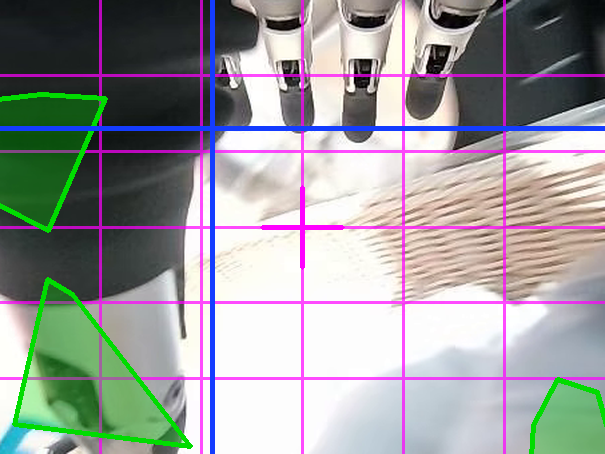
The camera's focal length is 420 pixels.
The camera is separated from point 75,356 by 7.4 centimeters.
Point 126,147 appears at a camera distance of 5.7 centimeters.
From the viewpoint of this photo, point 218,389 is 36.6 centimeters away.
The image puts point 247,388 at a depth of 33.8 centimeters.
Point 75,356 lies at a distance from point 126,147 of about 4.1 centimeters.
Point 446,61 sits 15.4 centimeters from the camera.
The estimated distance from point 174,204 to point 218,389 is 33.3 centimeters.
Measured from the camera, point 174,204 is 7.0 centimeters away.
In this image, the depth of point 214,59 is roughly 6.1 centimeters.
